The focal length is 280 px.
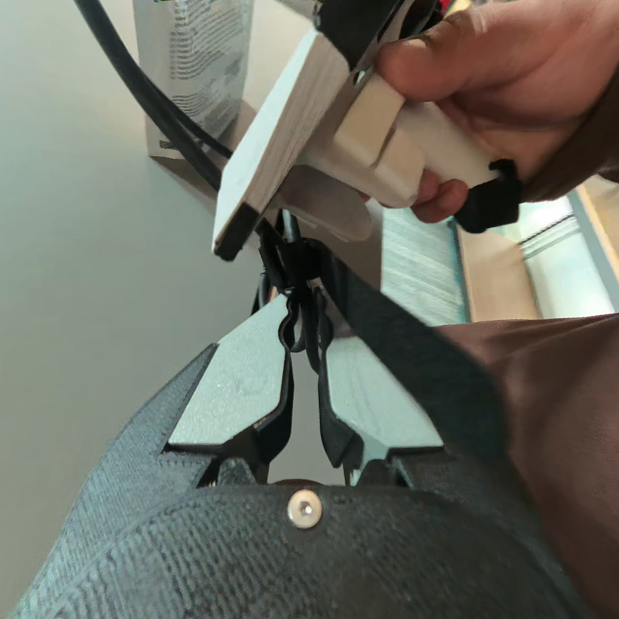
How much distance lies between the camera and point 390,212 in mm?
1698

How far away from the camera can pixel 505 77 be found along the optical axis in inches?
4.74

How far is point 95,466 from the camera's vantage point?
0.687ft

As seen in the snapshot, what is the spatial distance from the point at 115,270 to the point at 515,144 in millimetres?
328

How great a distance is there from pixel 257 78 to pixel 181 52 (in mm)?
285

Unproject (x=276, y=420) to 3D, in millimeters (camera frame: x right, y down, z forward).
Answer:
(-9, 28, 69)

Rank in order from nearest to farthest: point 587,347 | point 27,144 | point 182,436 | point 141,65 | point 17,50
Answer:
point 182,436, point 587,347, point 141,65, point 27,144, point 17,50

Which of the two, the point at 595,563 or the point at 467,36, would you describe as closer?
the point at 467,36

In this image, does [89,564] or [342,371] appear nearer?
[89,564]

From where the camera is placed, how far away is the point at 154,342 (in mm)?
261

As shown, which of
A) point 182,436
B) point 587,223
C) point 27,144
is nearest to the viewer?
point 182,436

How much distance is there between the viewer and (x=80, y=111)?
32.7 centimetres

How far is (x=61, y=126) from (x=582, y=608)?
1.584 feet

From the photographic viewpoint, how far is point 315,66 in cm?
7.7

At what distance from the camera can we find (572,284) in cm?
168.9

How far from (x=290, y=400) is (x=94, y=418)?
22.5 cm

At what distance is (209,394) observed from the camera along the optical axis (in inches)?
2.97

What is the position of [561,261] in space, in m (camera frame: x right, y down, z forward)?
(1.616, -0.303, 1.795)

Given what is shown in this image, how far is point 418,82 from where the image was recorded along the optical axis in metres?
0.107

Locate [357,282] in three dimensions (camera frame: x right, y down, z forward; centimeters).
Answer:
(1.7, -0.9, 10.0)

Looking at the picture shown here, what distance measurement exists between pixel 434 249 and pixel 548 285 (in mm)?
808

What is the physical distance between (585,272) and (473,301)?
0.750 metres

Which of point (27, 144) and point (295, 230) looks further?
point (27, 144)
